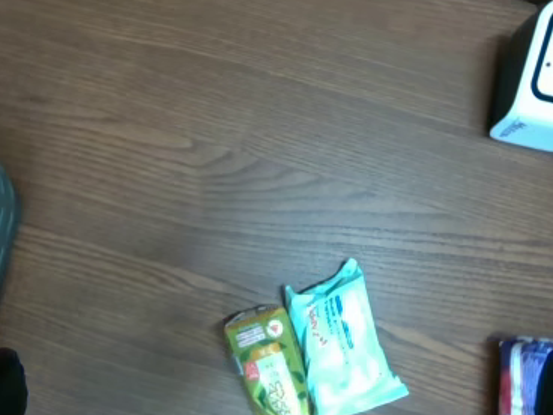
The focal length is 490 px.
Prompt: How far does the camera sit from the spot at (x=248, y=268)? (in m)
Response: The spot at (x=248, y=268) sits about 0.463 m away.

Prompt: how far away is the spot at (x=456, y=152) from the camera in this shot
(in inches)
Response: Roughly 19.6 in from the viewpoint.

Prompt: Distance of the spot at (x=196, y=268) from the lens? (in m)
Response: It's about 0.459 m away.

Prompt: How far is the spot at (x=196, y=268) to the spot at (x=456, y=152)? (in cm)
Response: Somewhere around 28.5 cm.

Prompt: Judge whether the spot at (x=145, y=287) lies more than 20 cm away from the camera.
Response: yep

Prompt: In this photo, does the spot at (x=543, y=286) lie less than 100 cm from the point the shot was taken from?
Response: yep

